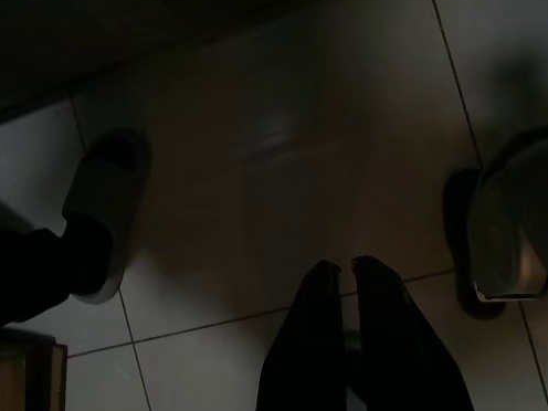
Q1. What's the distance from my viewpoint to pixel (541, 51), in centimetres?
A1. 53.7

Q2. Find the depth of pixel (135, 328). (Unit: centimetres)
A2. 70.7

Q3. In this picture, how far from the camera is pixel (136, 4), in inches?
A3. 19.8

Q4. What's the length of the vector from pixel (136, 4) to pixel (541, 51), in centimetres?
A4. 48.5

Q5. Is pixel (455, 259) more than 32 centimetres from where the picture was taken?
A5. yep

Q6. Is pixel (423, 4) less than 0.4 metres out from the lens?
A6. nope

